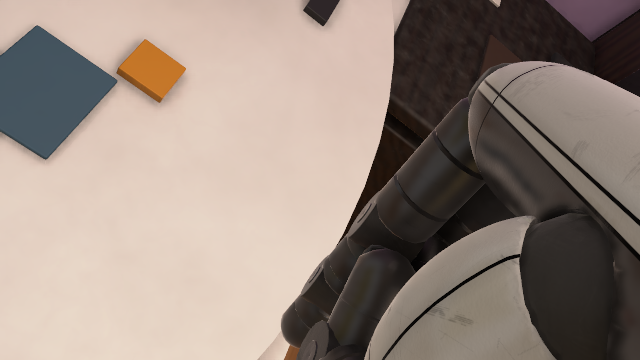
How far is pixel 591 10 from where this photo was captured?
5.867 ft

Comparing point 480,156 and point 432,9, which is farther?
point 432,9

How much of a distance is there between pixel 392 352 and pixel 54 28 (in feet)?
2.665

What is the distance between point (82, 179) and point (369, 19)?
0.704 metres

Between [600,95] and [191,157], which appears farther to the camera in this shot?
[191,157]

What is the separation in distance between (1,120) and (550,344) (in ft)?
2.414

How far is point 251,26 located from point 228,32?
0.174 ft

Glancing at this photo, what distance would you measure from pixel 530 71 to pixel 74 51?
0.758m

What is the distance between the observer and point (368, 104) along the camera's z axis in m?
1.059

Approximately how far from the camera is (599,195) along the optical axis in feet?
0.324

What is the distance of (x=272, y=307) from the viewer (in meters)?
0.776

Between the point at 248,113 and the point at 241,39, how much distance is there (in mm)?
149

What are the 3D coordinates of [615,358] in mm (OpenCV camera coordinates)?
(46, 28, 86)

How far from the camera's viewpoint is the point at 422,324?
0.107 m

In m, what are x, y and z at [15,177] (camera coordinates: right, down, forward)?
(-0.369, -0.003, 0.671)

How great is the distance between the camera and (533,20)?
5.380 feet

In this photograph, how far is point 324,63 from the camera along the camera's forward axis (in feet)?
3.420

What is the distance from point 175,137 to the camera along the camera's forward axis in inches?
31.85

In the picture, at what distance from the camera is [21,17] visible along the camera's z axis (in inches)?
29.99

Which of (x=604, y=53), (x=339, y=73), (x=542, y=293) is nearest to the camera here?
(x=542, y=293)

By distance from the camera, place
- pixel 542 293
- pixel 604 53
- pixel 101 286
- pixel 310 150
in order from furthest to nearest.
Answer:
pixel 604 53 > pixel 310 150 > pixel 101 286 > pixel 542 293

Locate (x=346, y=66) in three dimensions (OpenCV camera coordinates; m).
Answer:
(0.051, -0.219, 1.071)

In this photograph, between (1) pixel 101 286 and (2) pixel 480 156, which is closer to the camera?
(2) pixel 480 156
